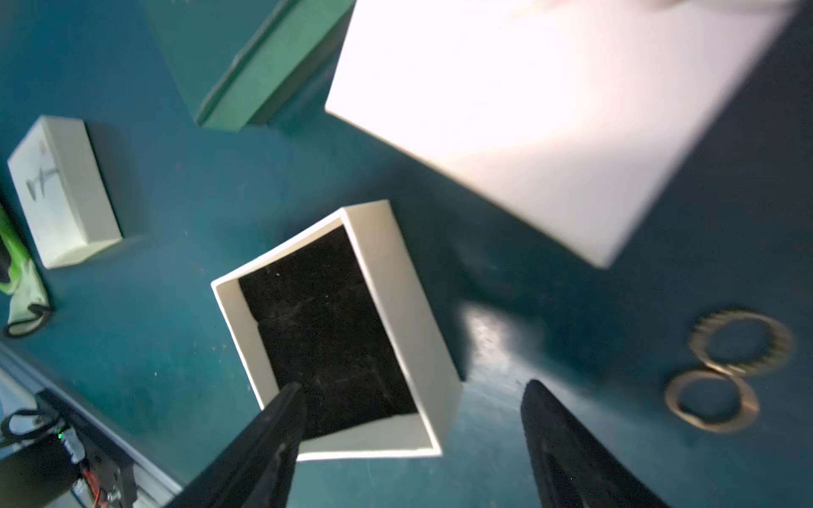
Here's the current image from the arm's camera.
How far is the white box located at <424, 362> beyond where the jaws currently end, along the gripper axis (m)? 0.013 m
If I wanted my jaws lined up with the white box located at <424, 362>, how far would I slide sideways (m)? Right by 0.007 m
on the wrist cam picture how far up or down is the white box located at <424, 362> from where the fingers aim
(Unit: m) Up by 0.005 m
